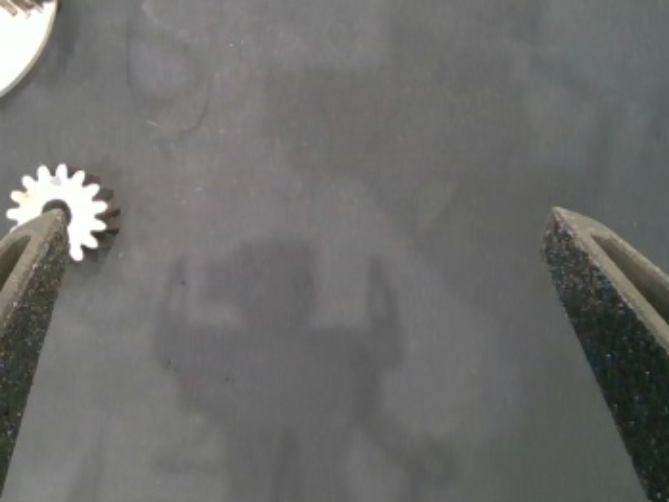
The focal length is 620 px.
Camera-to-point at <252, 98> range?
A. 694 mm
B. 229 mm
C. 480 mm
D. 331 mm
D
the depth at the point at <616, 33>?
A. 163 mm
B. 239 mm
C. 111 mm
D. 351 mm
D
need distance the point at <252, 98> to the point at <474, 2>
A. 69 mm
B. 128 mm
B
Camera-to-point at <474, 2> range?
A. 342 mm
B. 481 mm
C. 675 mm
A
